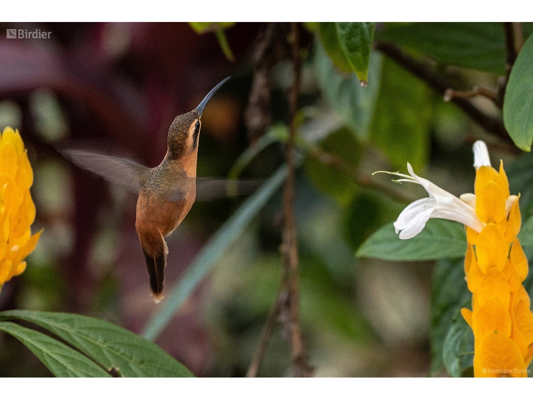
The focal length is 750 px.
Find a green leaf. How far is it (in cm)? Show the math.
Location: (213, 252)
Opposite edges: (145, 337), (285, 166)
Span in the image = sqrt((285 - 145)^2 + (337 - 166)^2) = 221 px
True span ≈ 11.7 cm
Distance from the camera = focal length * true span / span in the image = 750 * 11.7 / 221 = 39.7 cm
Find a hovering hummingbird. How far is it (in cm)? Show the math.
Location: (160, 187)
Opposite edges: (154, 299), (226, 78)
Span in the image = sqrt((226 - 154)^2 + (299 - 78)^2) = 232 px
True span ≈ 9.6 cm
Distance from the camera = focal length * true span / span in the image = 750 * 9.6 / 232 = 31.0 cm
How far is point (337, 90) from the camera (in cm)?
43.0
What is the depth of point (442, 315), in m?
0.35
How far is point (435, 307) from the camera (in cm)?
34.8
